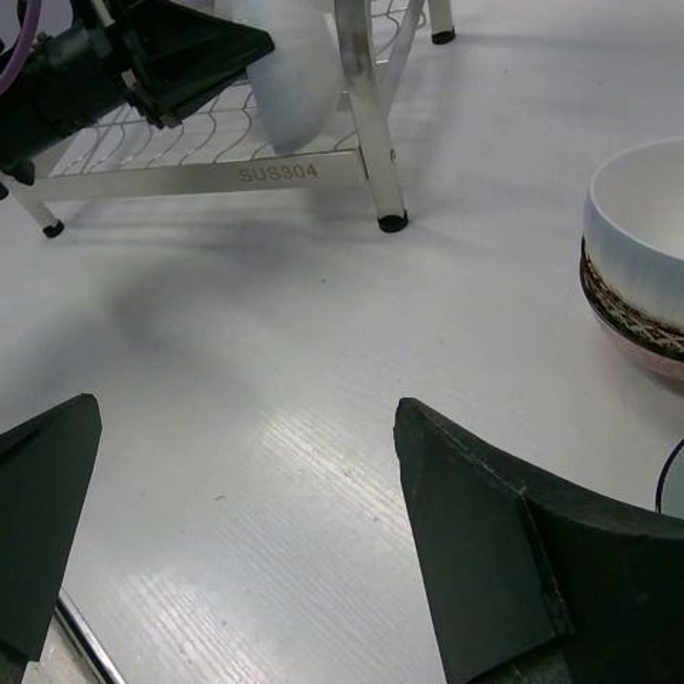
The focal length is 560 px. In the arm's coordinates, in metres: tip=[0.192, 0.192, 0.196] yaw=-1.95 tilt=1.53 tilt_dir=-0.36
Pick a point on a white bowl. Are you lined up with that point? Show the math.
White bowl: pixel (646, 207)
Where the gripper would land if it went straight down: (393, 585)
Offset right in the image ≈ 0.159 m
Offset up in the image ≈ 0.143 m
Image right, in the arm's axes = (cos(yaw), sin(yaw)) = (cos(-1.95), sin(-1.95)) = (-0.370, -0.929)
Image up, in the arm's axes = (-sin(yaw), cos(yaw)) = (0.929, -0.370)
Move = offset right × image right + offset up × image up = 0.159 × (-0.370, -0.929) + 0.143 × (0.929, -0.370) = (0.074, -0.201) m
Target = tip + move = (0.192, 0.192) + (0.074, -0.201) = (0.266, -0.009) m
Distance to move = √(0.074² + (-0.201)²) = 0.214 m
Lined up (within 0.02 m)? 0.214 ≥ 0.02, so no
